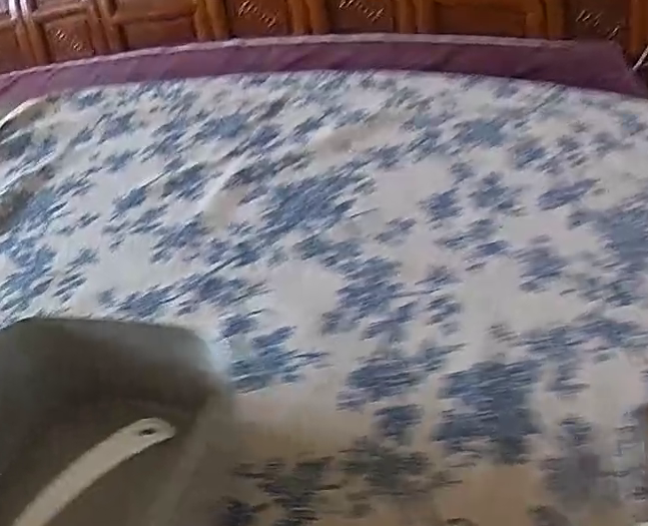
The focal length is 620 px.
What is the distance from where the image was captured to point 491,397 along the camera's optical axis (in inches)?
11.10

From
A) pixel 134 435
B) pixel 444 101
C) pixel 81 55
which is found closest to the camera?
pixel 134 435

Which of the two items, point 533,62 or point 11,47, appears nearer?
point 533,62

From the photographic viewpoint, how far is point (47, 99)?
71.1 cm

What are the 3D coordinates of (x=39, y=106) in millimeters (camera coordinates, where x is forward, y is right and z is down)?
(696, -335, -209)

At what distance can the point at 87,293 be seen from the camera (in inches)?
14.52

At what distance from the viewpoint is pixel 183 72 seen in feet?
3.65

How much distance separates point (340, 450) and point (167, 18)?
50.36 inches

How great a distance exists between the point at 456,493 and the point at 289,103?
0.44 metres

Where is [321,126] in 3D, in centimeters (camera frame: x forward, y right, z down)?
(54.6, 0.3, -12.1)

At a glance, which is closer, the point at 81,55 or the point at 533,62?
the point at 533,62

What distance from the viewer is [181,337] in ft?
0.82

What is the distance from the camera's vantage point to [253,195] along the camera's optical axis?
1.477 feet

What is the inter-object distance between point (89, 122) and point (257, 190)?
0.28m

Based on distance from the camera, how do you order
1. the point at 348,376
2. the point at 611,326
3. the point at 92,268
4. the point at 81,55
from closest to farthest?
1. the point at 348,376
2. the point at 611,326
3. the point at 92,268
4. the point at 81,55

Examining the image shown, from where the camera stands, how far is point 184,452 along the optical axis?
0.25 m

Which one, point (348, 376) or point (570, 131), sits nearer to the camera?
point (348, 376)

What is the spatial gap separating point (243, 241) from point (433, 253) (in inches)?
4.69

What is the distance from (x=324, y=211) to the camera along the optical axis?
1.388ft

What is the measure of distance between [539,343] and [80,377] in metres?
0.24

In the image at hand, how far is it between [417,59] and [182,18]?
1.850ft

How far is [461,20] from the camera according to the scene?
1181mm

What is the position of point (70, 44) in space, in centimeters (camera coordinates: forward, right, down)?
(138.0, -57.7, -56.9)
